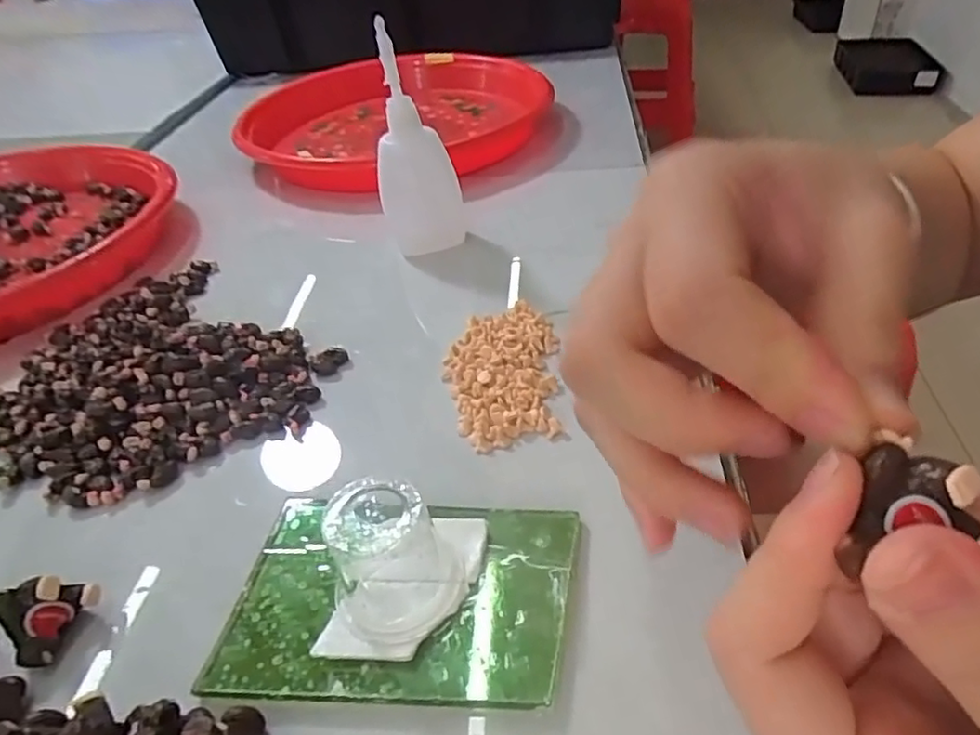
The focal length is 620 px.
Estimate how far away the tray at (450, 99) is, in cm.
49.7
